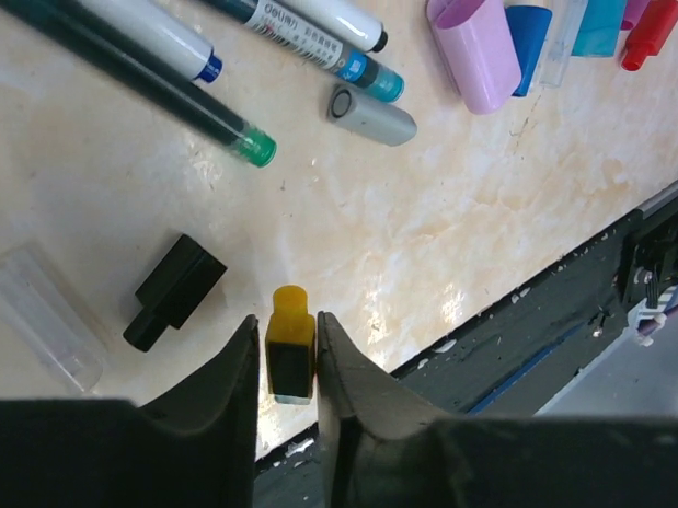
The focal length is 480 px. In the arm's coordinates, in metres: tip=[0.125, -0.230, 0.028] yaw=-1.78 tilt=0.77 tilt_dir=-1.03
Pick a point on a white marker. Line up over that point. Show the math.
White marker: pixel (162, 27)
Where the gripper would land: (261, 303)
Offset right in the picture ≈ -0.032 m
Offset up in the picture ≈ 0.083 m
Picture right, in the arm's axes = (cos(yaw), sin(yaw)) = (cos(-1.78), sin(-1.78)) = (-0.208, -0.978)
Picture up, in the arm's axes = (-sin(yaw), cos(yaw)) = (0.978, -0.208)
Move = offset right × picture right + offset up × picture up = -0.032 × (-0.208, -0.978) + 0.083 × (0.978, -0.208) = (0.088, 0.014) m
Target = tip + move = (0.125, -0.230) + (0.088, 0.014) = (0.213, -0.216) m
Distance to move = √(0.088² + 0.014²) = 0.089 m
Lined up to begin with (within 0.02 m)? 0.089 ≥ 0.02, so no
